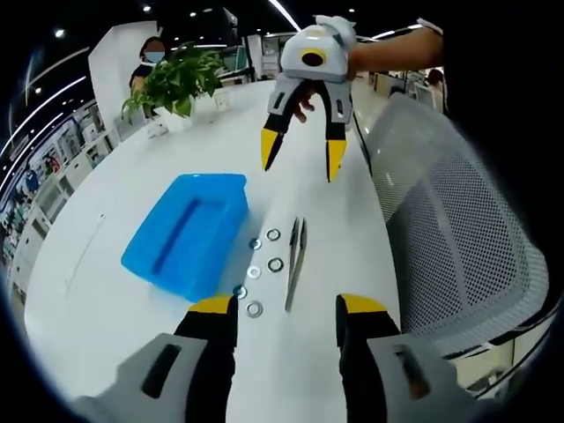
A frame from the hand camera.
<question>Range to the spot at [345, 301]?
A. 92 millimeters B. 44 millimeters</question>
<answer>A. 92 millimeters</answer>
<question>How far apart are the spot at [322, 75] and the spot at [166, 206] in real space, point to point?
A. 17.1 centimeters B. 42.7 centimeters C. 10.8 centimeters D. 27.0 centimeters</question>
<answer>D. 27.0 centimeters</answer>
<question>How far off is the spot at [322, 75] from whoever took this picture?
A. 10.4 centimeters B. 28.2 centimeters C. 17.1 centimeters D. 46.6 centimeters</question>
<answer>C. 17.1 centimeters</answer>
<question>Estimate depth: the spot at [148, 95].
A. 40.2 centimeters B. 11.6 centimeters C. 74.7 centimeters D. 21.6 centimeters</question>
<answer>A. 40.2 centimeters</answer>
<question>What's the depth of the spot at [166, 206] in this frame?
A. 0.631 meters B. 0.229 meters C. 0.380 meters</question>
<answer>B. 0.229 meters</answer>
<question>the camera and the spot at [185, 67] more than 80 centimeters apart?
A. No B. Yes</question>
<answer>A. No</answer>
